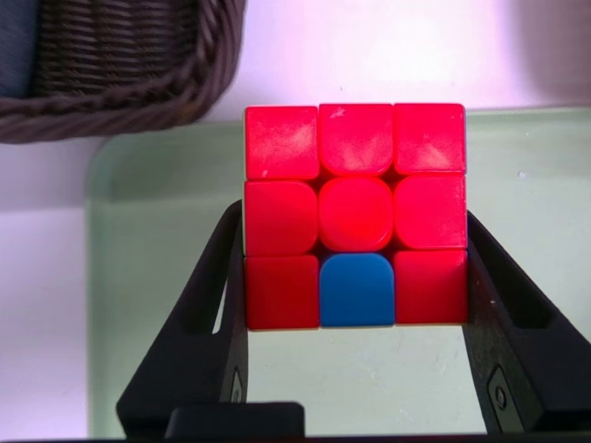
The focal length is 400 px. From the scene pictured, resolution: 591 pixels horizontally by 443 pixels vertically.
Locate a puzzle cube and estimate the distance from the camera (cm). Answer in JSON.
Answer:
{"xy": [354, 214], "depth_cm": 10.5}

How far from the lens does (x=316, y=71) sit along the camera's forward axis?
25.6 centimetres

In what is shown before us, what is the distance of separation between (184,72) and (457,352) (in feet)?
0.684

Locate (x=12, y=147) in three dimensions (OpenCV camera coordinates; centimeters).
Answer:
(-17.2, -4.5, 25.0)

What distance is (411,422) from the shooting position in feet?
0.742

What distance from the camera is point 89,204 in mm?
244

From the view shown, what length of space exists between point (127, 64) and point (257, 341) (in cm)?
18.2

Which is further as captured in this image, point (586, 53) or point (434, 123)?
point (586, 53)

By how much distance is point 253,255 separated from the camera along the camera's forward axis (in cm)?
10.7

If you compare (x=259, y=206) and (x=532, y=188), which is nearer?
(x=259, y=206)

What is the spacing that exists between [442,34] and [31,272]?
298mm

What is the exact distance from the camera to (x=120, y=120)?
0.150m

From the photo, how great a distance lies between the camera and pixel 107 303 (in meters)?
0.236

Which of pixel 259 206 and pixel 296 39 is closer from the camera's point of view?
pixel 259 206

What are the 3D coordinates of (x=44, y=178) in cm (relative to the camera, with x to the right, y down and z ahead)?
(-15.2, -2.6, 24.7)

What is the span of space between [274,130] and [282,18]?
190 mm

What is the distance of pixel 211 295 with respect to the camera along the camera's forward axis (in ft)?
0.318

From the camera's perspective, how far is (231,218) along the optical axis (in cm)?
12.3
